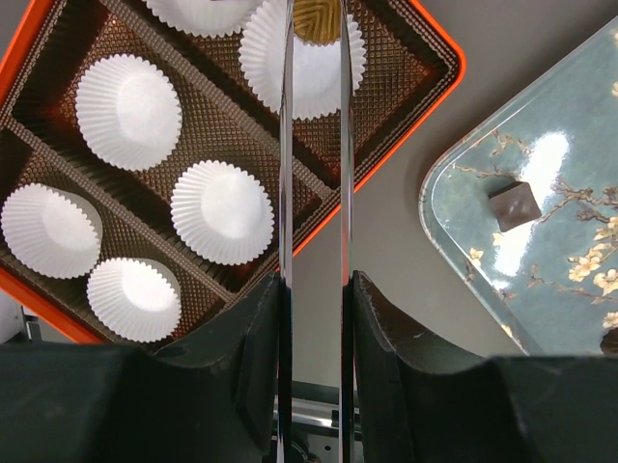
<question>If you subtract the horizontal image position of the small brown rectangular chocolate at pixel x=514, y=204 from that of the paper cup at pixel x=129, y=118, measured from the left edge, is the result positive? Format: JSON</question>
<answer>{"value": "no"}</answer>
<question>If a cover slid in from the right edge of the image, would the small brown rectangular chocolate at pixel x=514, y=204 be hidden after or before the paper cup at pixel x=129, y=118? Format: JSON</question>
<answer>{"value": "before"}</answer>
<question>Ranking the objects by how close they appear to the image's bottom edge, closest first, does the paper cup at pixel x=129, y=118 rank above the small brown rectangular chocolate at pixel x=514, y=204? Format: JSON</question>
<answer>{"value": "no"}</answer>
